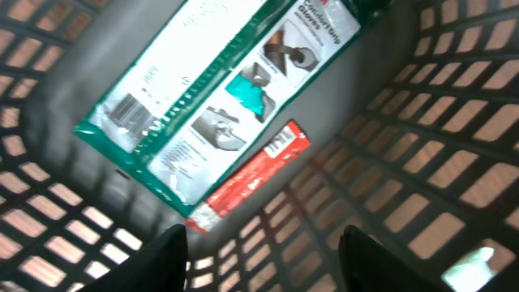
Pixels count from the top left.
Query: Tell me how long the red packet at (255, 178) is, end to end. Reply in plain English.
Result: End to end, the red packet at (255, 178) spans about 15.4 cm.
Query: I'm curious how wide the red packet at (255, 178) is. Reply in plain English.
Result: A gripper closing on the red packet at (255, 178) needs an opening of about 2.8 cm.
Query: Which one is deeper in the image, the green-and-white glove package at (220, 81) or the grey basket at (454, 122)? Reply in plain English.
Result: Of the grey basket at (454, 122) and the green-and-white glove package at (220, 81), the one with the larger depth is the green-and-white glove package.
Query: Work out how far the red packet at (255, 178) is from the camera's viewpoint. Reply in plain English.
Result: In camera coordinates, the red packet at (255, 178) has a depth of 27.4 cm.
